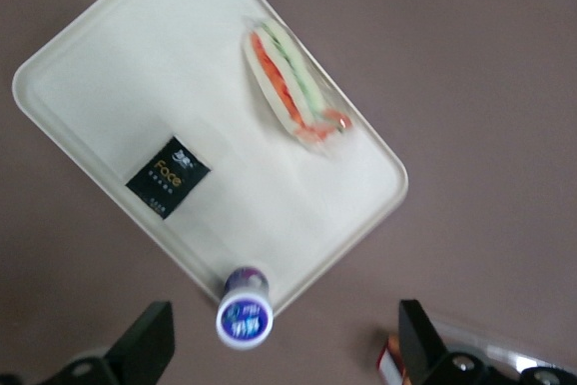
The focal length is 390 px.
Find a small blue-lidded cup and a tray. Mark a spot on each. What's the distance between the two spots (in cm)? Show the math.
Small blue-lidded cup: pixel (247, 317), depth: about 37.1 cm
Tray: pixel (110, 81), depth: about 40.9 cm
Gap across the image: about 28.3 cm
Depth gap = 40.9 - 37.1 = 3.8 cm
Total distance = sqrt(gap across the image^2 + depth gap^2) = sqrt(28.3^2 + 3.8^2) = 28.6 cm
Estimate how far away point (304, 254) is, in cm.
45.9
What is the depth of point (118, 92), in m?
0.41
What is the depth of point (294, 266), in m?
0.46
